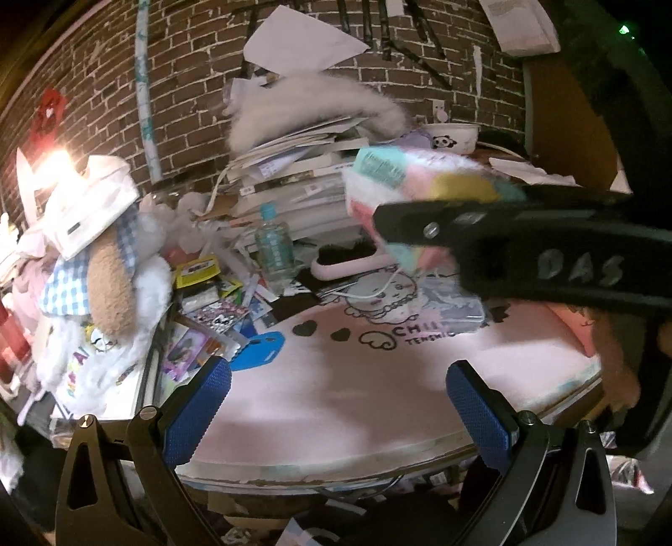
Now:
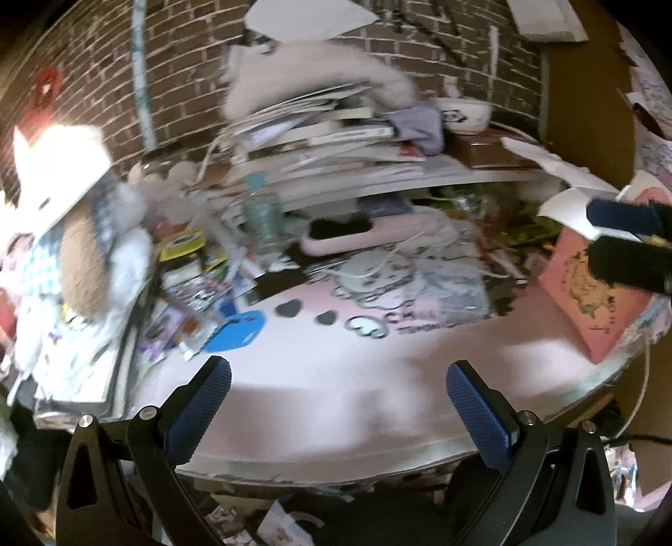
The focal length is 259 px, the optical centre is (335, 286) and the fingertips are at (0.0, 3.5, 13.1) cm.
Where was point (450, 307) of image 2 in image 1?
[451, 318]
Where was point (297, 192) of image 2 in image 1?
[305, 221]
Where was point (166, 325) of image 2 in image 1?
[189, 347]
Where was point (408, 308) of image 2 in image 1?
[413, 321]
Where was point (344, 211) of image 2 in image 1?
[349, 237]
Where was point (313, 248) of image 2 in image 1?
[323, 273]
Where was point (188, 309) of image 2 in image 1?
[210, 332]
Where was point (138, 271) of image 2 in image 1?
[161, 296]
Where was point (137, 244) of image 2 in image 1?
[158, 271]
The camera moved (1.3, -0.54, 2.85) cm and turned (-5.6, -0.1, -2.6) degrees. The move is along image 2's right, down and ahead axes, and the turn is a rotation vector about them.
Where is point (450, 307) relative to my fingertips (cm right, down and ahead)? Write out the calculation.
Same point in image 1: (451, 318)
Lens distortion: small
Without the rotation = (451, 318) rotated by (5.6, 0.1, 2.6) degrees = (450, 298)
Parallax in y = 298 - 307 = -9 px, too small to triangulate
Estimated depth ≈ 25.4 cm
Right of the camera ≈ 12.1 cm
Down from the camera ≈ 2.2 cm
Offset = (right, down, depth) - fingertips = (12.1, 2.2, 25.4) - (0.0, 3.5, 13.1) = (12.1, -1.3, 12.3) cm
If I closed now, would that point be between the fingertips? no
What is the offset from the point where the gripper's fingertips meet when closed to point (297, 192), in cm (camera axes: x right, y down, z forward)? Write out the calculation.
Same point in image 1: (305, 221)
Lens distortion: too large to triangulate
Estimated depth ≈ 33.1 cm
Right of the camera ≈ -5.1 cm
Down from the camera ≈ -12.8 cm
Offset = (right, down, depth) - fingertips = (-5.1, -12.8, 33.1) - (0.0, 3.5, 13.1) = (-5.1, -16.3, 20.0) cm
If I closed now, would that point be between the fingertips? no
